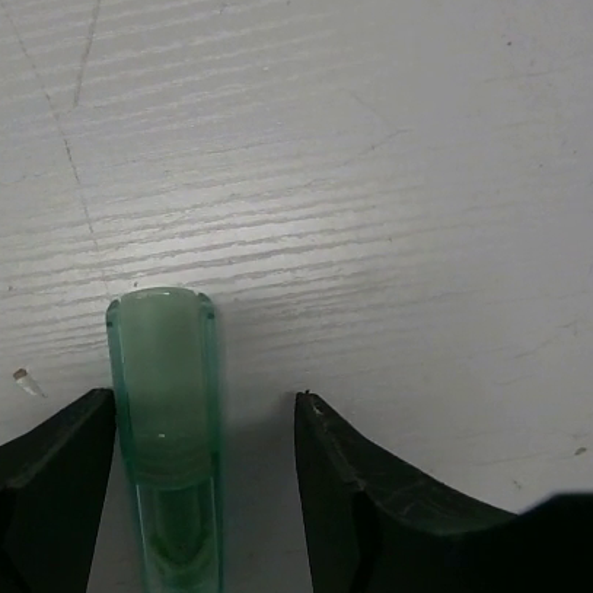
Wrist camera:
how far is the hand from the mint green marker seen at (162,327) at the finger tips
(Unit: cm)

2.5

